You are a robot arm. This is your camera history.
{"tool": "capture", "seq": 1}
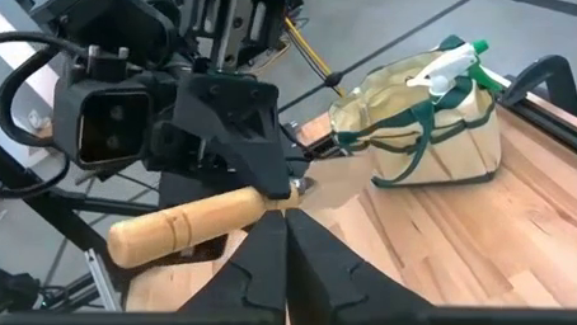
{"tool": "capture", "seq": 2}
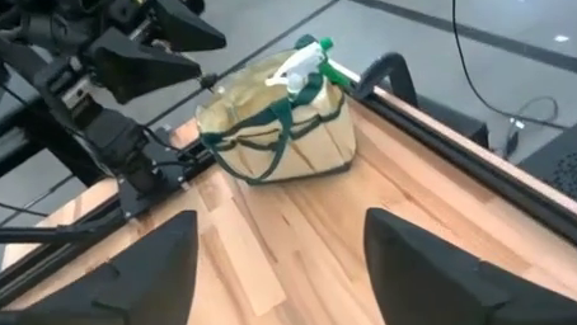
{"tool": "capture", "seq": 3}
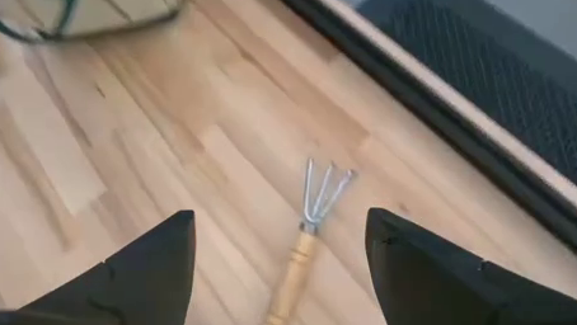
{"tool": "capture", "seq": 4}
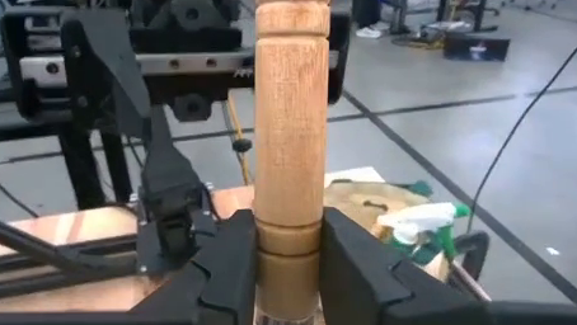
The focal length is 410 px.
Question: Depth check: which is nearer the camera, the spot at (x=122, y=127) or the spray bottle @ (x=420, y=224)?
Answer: spot at (x=122, y=127)

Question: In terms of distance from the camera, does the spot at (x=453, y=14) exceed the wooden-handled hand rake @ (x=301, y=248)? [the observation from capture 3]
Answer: yes

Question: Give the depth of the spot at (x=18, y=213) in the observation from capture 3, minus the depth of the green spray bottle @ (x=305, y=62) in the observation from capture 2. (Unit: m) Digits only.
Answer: -0.13

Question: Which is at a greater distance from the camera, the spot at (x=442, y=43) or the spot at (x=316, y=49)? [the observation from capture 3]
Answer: spot at (x=442, y=43)

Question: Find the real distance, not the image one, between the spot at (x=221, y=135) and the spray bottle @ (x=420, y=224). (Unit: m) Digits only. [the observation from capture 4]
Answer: 2.45

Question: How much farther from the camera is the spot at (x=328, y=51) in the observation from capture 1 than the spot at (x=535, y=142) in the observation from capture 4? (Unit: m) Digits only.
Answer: 0.51

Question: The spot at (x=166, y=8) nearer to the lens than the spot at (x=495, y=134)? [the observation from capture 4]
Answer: yes

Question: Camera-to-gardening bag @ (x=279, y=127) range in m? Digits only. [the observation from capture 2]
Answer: 0.51

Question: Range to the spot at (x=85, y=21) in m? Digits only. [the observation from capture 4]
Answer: 0.17

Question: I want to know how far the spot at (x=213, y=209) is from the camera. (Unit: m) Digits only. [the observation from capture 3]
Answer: 0.36

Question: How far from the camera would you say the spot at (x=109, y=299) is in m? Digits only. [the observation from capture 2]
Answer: 0.06

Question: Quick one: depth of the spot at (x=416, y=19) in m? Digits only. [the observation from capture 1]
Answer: 2.92

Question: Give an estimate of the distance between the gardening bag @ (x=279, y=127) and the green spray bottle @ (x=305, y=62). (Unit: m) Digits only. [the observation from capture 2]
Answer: 0.09

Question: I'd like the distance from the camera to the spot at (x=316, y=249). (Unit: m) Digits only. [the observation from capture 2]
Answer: 0.51

